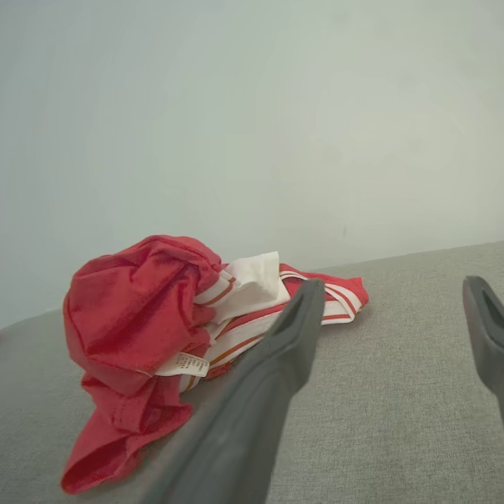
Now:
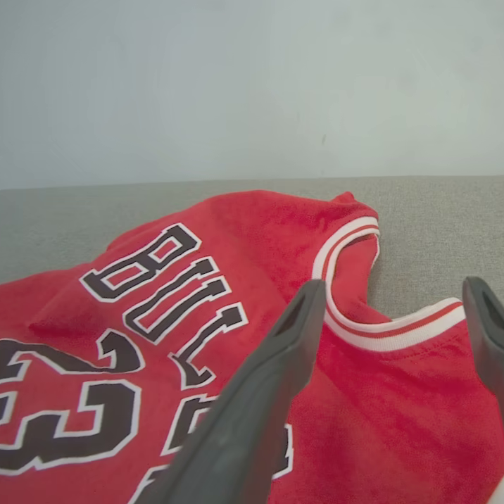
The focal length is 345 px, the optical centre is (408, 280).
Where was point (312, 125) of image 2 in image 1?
[335, 222]
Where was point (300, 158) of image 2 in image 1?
[327, 250]
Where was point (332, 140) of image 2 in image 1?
[353, 232]
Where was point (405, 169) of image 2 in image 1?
[418, 247]
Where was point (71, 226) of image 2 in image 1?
hidden
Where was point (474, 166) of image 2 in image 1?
[478, 236]
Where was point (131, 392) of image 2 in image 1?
hidden
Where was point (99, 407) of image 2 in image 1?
hidden
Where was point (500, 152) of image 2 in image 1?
[499, 221]
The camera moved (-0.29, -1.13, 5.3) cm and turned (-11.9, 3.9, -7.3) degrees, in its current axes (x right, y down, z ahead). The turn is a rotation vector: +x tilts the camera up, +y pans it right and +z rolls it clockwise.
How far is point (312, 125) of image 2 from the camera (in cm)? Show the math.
Match in image 1: (335, 222)
Lens distortion: small
With the camera's turn undone = (335, 222) rotated by (11.9, -3.9, 7.3) degrees = (318, 132)
Parallax in y = 132 - 125 = 7 px, too small to triangulate
Depth by eye ≈ 51.8 cm
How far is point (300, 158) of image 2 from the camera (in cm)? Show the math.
Match in image 1: (327, 250)
Lens distortion: small
With the camera's turn undone = (327, 250) rotated by (11.9, -3.9, 7.3) degrees = (307, 162)
Parallax in x = 307 - 300 = 7 px, too small to triangulate
Depth by eye ≈ 54.9 cm
